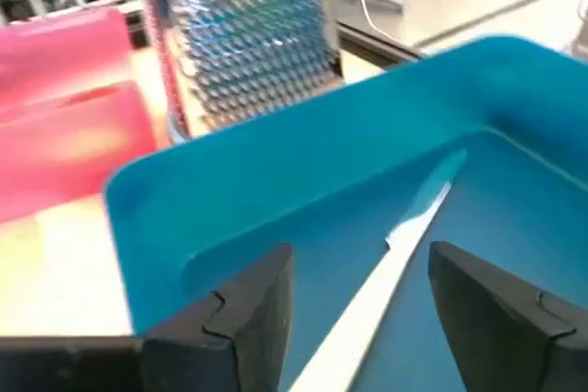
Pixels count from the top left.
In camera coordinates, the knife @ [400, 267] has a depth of 20 centimetres.
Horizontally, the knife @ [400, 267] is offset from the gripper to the right.
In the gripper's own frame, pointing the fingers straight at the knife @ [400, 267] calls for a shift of 3 centimetres to the right and 5 centimetres down.
